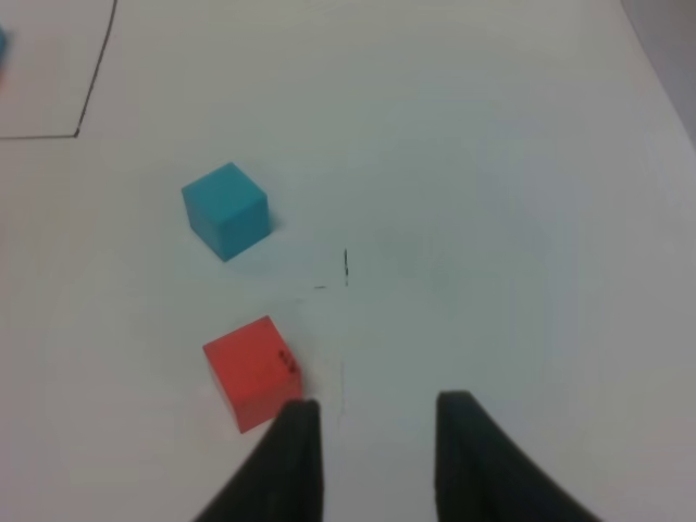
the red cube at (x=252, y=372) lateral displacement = left: 4.8cm
